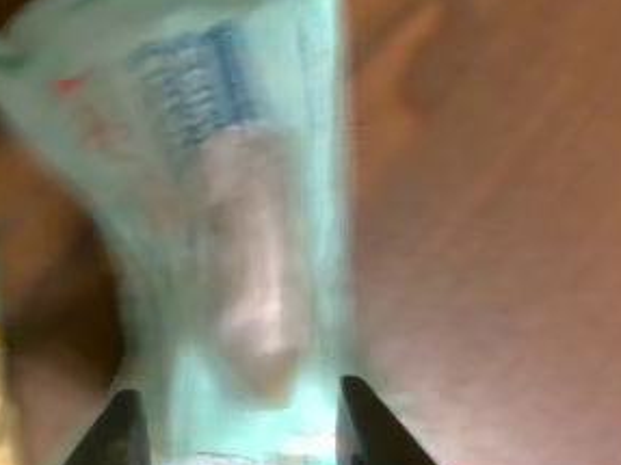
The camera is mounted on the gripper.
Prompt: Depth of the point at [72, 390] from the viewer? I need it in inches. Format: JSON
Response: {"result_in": 6.1}

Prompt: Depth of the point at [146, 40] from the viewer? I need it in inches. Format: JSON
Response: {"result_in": 4.3}

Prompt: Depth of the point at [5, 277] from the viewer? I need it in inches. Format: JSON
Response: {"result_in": 5.7}

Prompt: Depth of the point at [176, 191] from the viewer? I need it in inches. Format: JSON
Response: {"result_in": 4.4}

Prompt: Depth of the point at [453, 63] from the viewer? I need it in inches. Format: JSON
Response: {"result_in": 6.4}

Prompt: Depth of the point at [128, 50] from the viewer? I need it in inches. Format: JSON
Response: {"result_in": 4.3}

